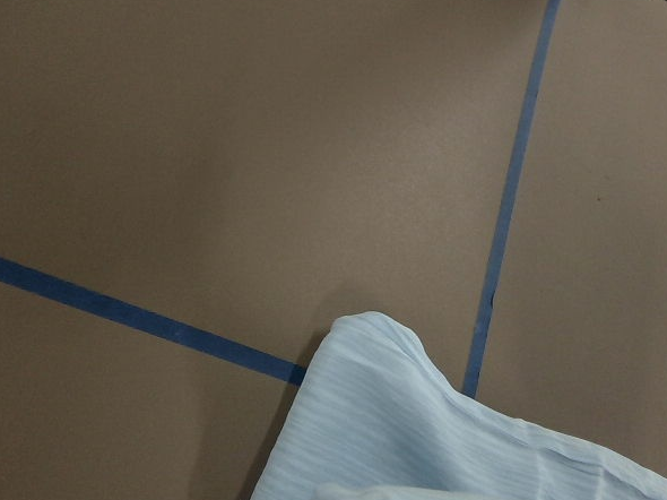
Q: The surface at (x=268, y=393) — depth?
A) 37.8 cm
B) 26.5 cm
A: B
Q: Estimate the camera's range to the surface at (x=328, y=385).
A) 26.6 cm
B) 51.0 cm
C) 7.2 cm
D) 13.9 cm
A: A
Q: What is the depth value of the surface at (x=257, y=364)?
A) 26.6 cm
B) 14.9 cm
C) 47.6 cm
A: A
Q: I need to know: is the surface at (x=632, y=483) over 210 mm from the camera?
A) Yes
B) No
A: A
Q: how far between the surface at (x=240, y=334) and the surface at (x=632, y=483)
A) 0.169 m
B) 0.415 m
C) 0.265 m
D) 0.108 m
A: C
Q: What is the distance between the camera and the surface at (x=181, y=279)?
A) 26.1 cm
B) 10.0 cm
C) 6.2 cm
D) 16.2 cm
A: A
